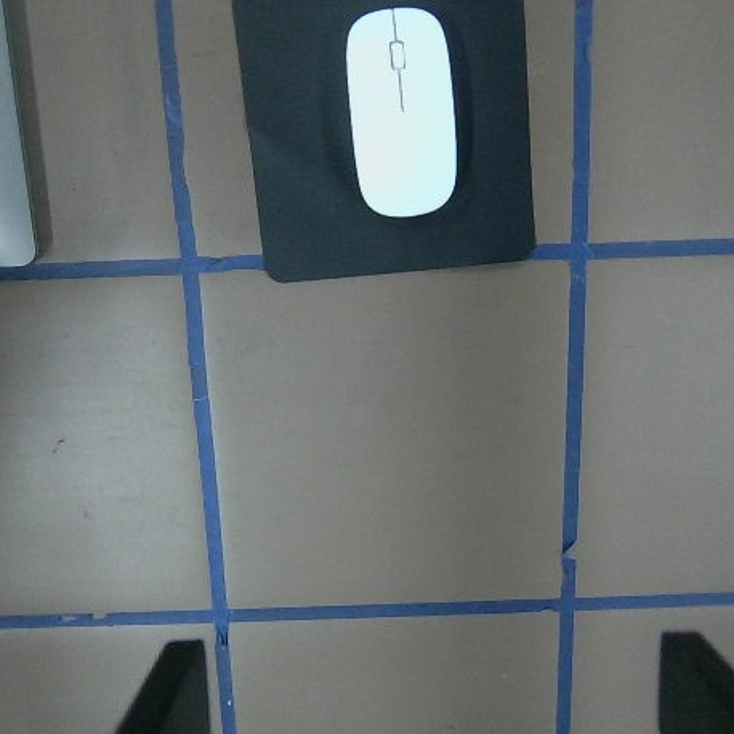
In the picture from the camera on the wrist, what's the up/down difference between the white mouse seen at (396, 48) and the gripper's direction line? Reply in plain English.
21.4 cm up relative to the gripper axis.

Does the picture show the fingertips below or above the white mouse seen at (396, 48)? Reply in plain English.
In the picture, the fingertips are below the white mouse seen at (396, 48).

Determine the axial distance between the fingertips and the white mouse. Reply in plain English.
I'd say 27.7 cm.

